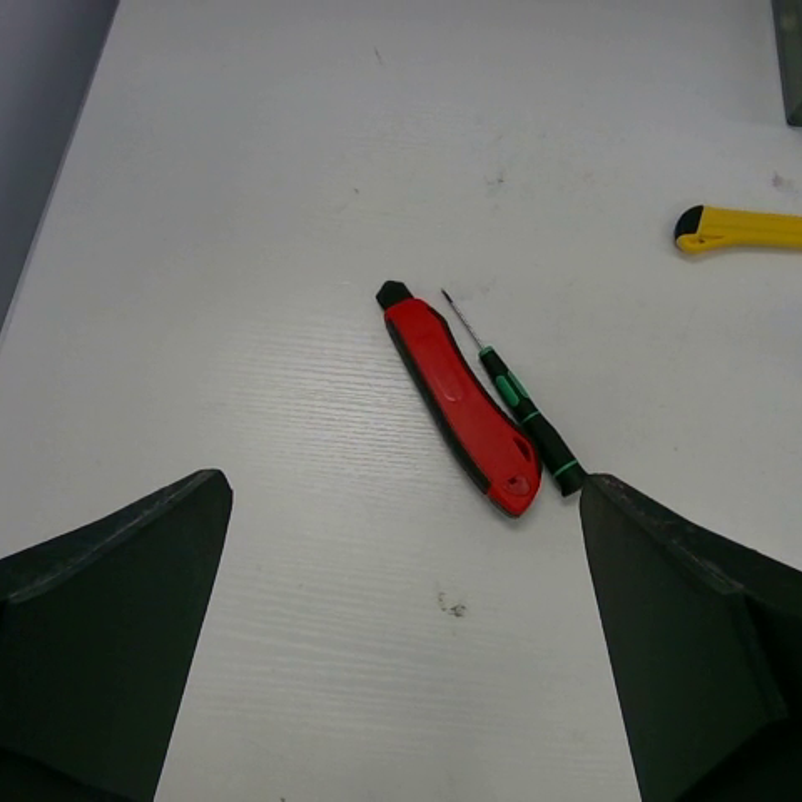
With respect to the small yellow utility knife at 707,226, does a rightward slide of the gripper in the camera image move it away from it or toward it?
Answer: toward it
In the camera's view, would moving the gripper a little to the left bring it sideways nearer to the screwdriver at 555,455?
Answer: no
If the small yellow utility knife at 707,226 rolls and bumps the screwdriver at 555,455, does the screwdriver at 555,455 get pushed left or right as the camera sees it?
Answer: left
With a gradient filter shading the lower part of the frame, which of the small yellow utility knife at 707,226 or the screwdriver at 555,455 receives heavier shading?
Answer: the screwdriver
